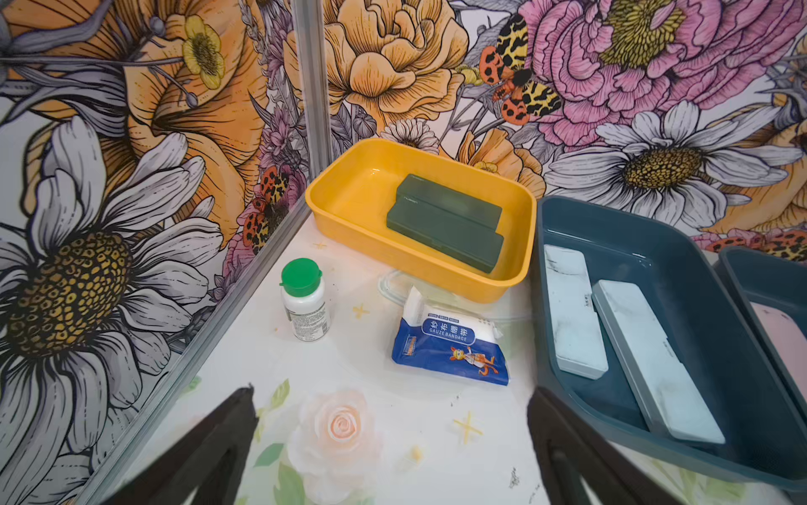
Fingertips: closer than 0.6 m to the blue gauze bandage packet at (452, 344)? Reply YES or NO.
YES.
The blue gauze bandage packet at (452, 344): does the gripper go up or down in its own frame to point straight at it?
It's down.
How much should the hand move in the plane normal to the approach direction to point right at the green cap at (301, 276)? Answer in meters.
Move 0.097 m left and 0.073 m down.
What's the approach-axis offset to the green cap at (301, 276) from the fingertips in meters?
About 0.187 m along the axis.
